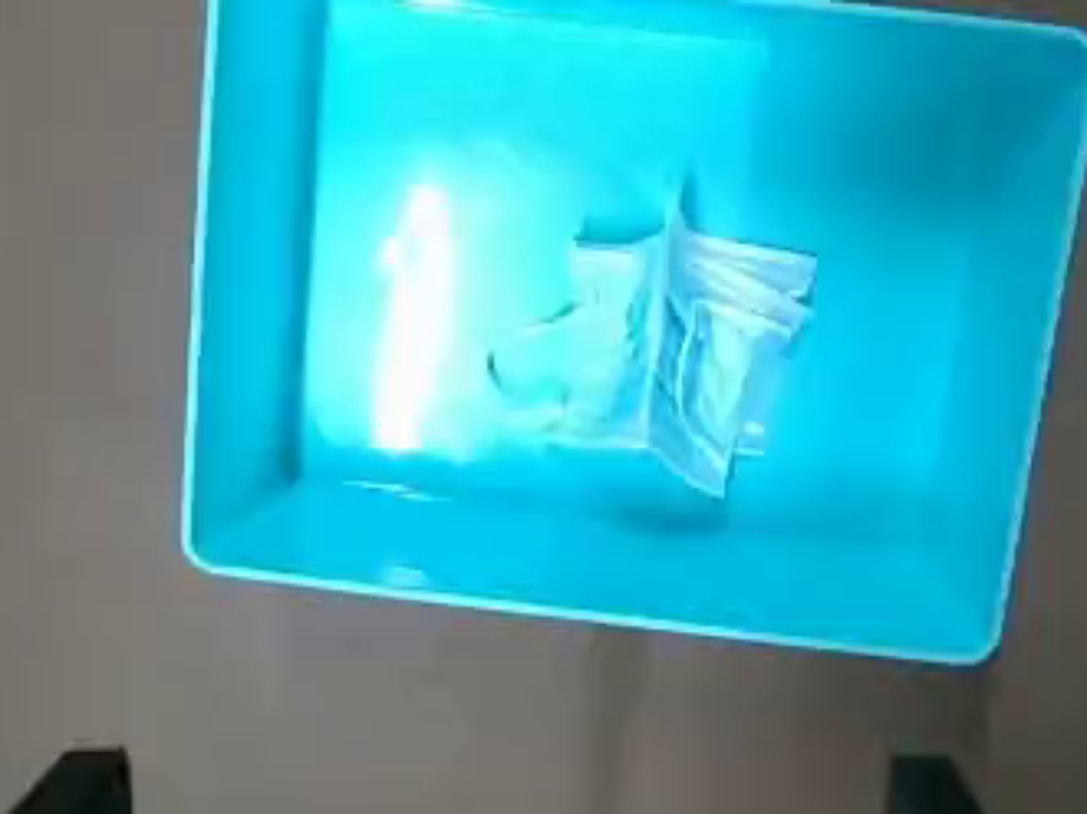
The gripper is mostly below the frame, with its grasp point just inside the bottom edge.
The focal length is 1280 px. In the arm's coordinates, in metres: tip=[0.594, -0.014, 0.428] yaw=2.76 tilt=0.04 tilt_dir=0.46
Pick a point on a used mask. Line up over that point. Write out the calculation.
Used mask: pixel (663, 360)
Spot straight below the gripper: (611, 321)
Error right in the image ~ 0.024 m
Error up in the image ~ -0.016 m
Image right, in the arm's axes = (cos(yaw), sin(yaw)) = (cos(2.76), sin(2.76)) = (-0.928, 0.372)
Image up, in the arm's axes = (-sin(yaw), cos(yaw)) = (-0.372, -0.928)
Move = error right * image right + error up * image up = 0.024 * (-0.928, 0.372) + (-0.016) * (-0.372, -0.928) = (-0.016, 0.024) m
Goal = tip + move = (0.594, -0.014) + (-0.016, 0.024) = (0.578, 0.010) m
Length of the move = sqrt((-0.016)**2 + 0.024**2) = 0.029 m
Already lined up (within 0.02 m)? 0.029 >= 0.02, so no
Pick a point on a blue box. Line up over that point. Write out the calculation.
Blue box: pixel (581, 578)
Spot straight below the gripper: (611, 321)
Error right in the image ~ -0.011 m
Error up in the image ~ -0.098 m
Image right, in the arm's axes = (cos(yaw), sin(yaw)) = (cos(2.76), sin(2.76)) = (-0.928, 0.372)
Image up, in the arm's axes = (-sin(yaw), cos(yaw)) = (-0.372, -0.928)
Move = error right * image right + error up * image up = -0.011 * (-0.928, 0.372) + (-0.098) * (-0.372, -0.928) = (0.047, 0.087) m
Goal = tip + move = (0.594, -0.014) + (0.047, 0.087) = (0.641, 0.073) m
Length of the move = sqrt(0.047**2 + 0.087**2) = 0.099 m
Already lined up (within 0.02 m)? 0.099 >= 0.02, so no
